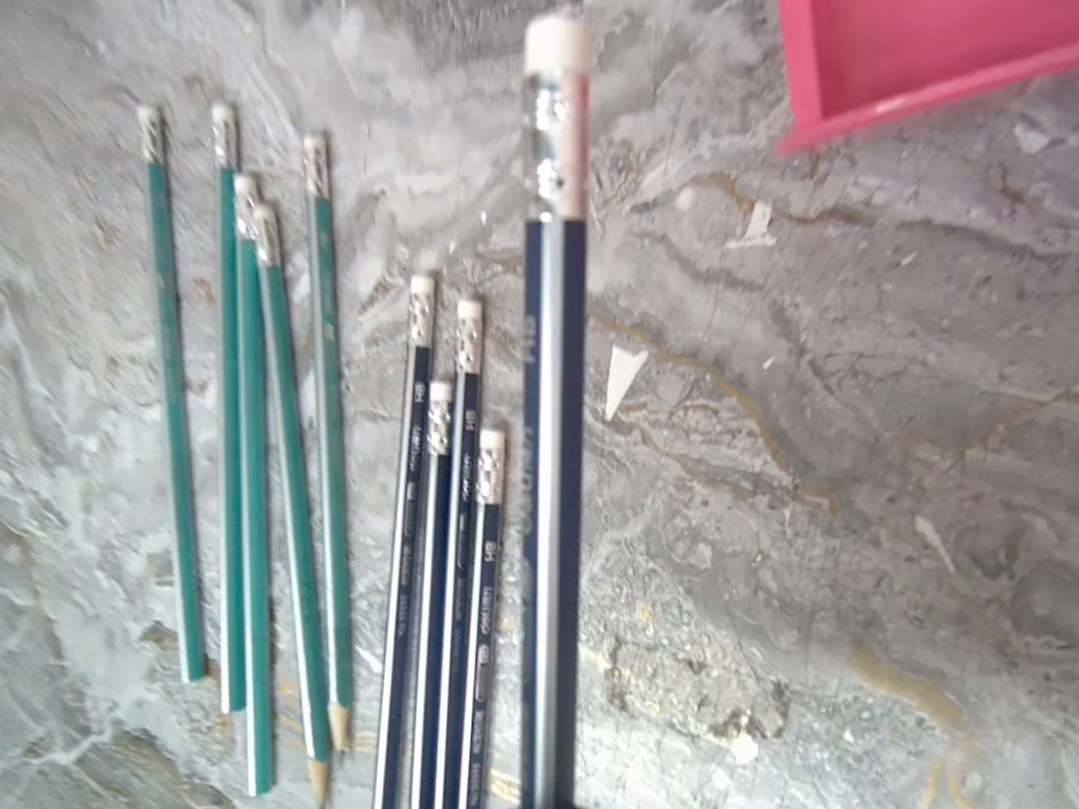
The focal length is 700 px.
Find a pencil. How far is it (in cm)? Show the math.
Location: (148, 113)
Opposite edges: (150, 106), (194, 680)
Apparent size = √((194 - 150)² + (680 - 106)²) = 576 px
Physical size ≈ 18.5 cm
Depth = focal length · physical size / apparent size = 700 · 18.5 / 576 = 22.5 cm
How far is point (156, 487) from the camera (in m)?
0.247
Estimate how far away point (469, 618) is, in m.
0.202
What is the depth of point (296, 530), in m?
0.219
